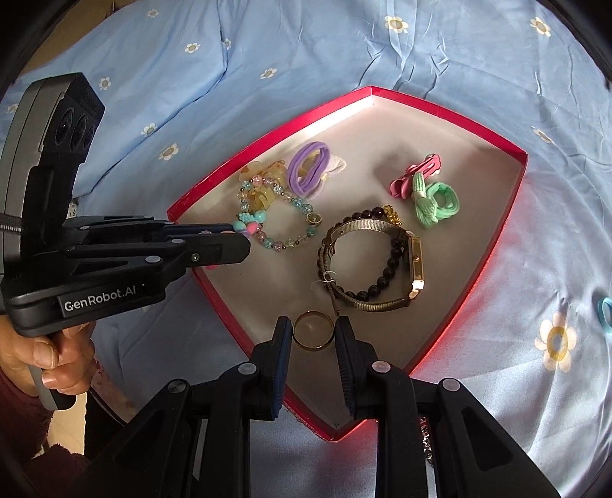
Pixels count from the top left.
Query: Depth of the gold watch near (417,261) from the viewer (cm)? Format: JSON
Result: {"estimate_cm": 11.5}
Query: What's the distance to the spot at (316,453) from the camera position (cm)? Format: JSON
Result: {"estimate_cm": 9.0}
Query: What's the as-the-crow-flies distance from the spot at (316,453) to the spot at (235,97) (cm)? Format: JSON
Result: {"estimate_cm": 59.3}
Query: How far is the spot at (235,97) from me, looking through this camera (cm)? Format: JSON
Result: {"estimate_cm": 41.2}
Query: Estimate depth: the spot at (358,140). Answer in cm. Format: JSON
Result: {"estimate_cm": 21.7}
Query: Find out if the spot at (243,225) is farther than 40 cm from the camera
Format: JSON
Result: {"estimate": false}
